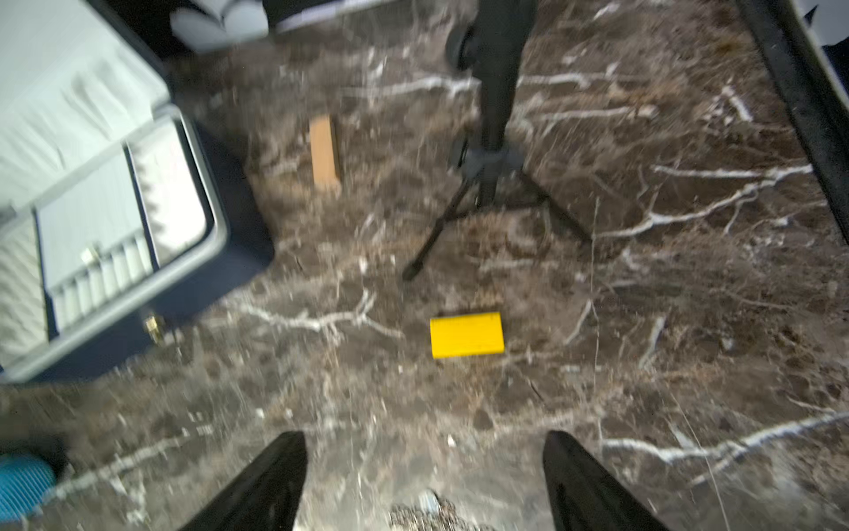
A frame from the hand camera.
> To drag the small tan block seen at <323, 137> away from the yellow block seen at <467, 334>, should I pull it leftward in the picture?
Yes
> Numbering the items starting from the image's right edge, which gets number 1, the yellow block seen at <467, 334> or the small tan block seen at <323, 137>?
The yellow block
